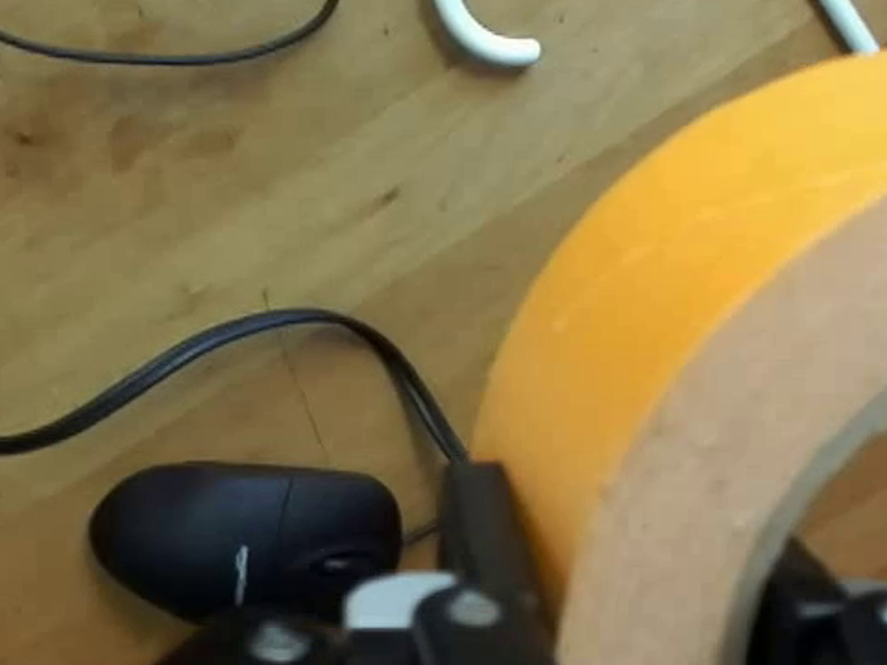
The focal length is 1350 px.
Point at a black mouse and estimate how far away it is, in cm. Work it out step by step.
Position in the image: (222, 532)
Endpoints: (91, 542), (401, 542)
Apparent size = 401 - 91 = 310 px
Physical size ~ 10.7 cm
Distance from the camera = focal length * physical size / apparent size = 1350 * 10.7 / 310 = 46.6 cm
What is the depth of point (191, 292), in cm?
44.6
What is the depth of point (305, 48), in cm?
42.1
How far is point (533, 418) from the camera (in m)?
0.155
